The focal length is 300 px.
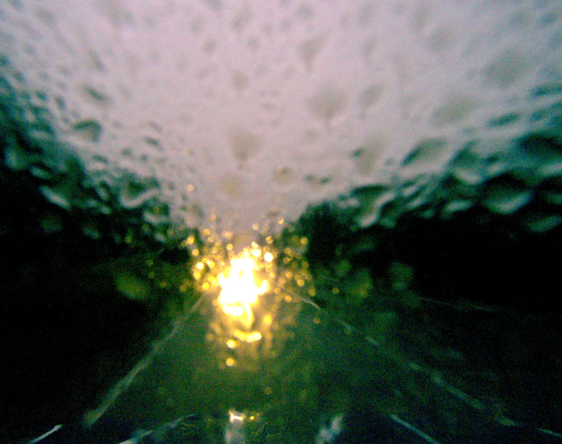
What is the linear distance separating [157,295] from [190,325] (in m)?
5.95

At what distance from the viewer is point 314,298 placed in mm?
12203

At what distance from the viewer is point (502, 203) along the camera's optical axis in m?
25.4

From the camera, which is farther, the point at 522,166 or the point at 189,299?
the point at 522,166

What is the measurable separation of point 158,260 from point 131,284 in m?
13.6

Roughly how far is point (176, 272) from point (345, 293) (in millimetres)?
13822

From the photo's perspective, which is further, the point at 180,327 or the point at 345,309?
the point at 345,309

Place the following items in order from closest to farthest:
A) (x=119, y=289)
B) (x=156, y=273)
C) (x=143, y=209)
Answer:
1. (x=119, y=289)
2. (x=156, y=273)
3. (x=143, y=209)

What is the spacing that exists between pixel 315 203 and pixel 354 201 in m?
13.8

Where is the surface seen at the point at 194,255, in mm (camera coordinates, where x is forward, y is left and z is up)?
(43566, 12897, -4896)

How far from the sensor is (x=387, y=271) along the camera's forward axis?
97.9 ft

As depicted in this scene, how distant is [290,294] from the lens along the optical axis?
529 inches

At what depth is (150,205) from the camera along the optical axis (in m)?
36.7

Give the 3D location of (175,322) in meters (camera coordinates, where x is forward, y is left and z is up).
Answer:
(7.83, 2.91, -2.75)

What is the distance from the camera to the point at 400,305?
33.1 feet

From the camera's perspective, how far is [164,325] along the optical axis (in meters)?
7.45

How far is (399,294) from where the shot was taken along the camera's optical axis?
13223 mm

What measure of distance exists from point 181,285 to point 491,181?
2054 cm

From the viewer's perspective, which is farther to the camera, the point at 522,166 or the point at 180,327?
the point at 522,166

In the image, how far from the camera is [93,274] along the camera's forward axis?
11.3m

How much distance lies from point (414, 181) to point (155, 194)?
28.9m

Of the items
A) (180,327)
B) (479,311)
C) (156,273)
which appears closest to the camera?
(180,327)

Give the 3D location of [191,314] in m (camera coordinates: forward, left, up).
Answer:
(8.85, 2.76, -2.85)
